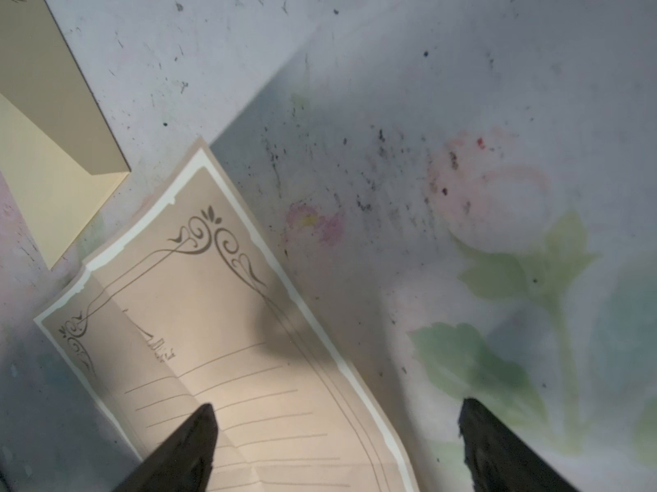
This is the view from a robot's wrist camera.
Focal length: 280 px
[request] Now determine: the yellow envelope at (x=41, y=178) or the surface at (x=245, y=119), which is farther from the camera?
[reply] the yellow envelope at (x=41, y=178)
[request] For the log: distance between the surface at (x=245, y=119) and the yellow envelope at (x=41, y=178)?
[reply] 6.6 inches
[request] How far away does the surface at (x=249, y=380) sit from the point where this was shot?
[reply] 5.7 inches
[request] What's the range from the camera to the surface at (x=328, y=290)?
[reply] 4.8 inches
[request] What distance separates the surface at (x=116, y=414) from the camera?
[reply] 7.6 inches
